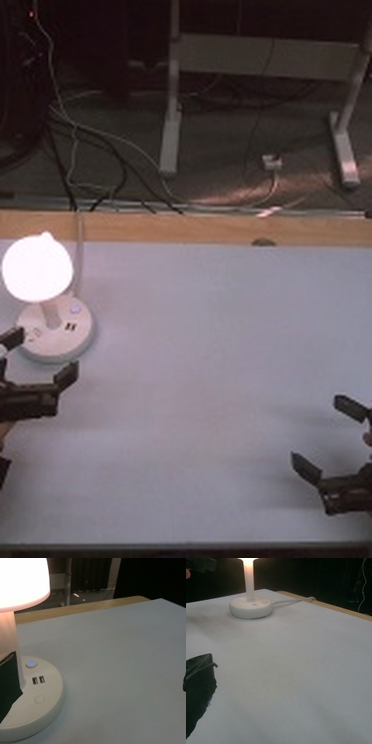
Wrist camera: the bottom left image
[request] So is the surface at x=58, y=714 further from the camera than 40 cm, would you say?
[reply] No.
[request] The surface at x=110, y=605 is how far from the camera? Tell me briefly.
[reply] The z-distance from the camera to the surface at x=110, y=605 is 57.0 cm.
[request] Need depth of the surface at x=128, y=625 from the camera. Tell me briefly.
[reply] The camera sees the surface at x=128, y=625 at a depth of 43.7 cm.
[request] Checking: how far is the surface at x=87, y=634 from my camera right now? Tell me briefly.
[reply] The distance between the lens and the surface at x=87, y=634 is 37.8 cm.
